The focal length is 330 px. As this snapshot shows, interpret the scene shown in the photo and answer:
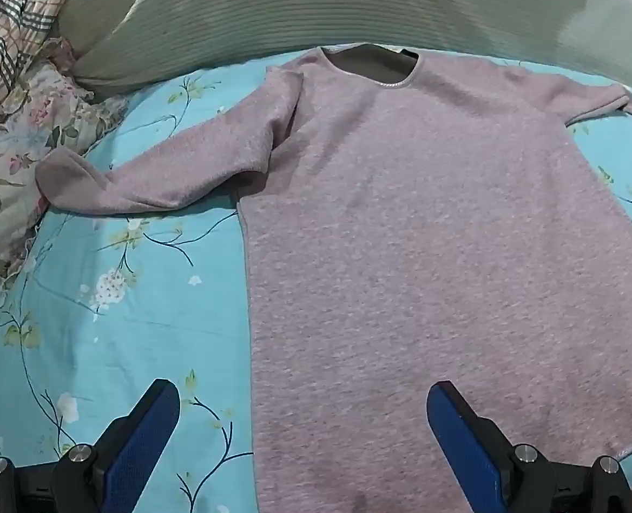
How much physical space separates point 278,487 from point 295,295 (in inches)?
5.93

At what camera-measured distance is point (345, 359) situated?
0.235m

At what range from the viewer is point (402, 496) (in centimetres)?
16.8

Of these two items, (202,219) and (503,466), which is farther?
(202,219)

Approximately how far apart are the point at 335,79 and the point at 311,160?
0.575 feet

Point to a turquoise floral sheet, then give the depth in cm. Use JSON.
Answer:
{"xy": [119, 306], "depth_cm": 28.9}

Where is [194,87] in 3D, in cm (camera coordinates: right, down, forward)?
(-19.6, -28.5, 47.6)

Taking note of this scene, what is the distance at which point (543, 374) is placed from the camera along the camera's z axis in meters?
0.206

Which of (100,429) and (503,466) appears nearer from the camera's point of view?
(503,466)

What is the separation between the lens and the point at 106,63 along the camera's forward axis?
0.459 m

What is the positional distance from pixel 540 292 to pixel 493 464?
245mm

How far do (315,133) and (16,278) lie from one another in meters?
0.456

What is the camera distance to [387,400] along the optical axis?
213 mm

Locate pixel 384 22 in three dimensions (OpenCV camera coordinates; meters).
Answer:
(0.119, -0.405, 0.460)

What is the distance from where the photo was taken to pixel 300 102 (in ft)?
1.340

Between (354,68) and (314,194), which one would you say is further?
(354,68)

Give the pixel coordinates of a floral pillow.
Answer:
(11, 160)

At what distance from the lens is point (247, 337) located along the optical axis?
10.21 inches

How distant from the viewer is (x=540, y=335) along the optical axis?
225 mm
